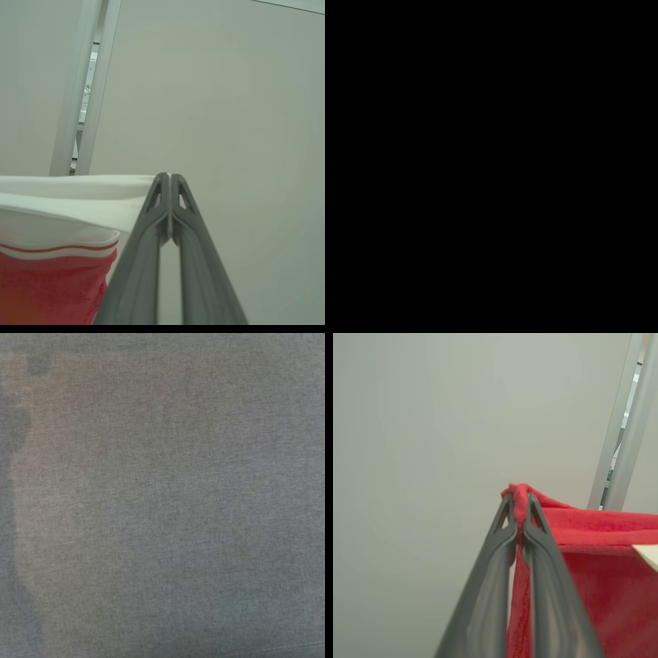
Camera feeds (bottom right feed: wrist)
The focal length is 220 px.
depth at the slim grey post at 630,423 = 40 cm
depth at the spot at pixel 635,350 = 37 cm
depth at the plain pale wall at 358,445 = 39 cm
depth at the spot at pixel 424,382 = 38 cm
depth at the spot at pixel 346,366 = 36 cm
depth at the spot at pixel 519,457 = 41 cm
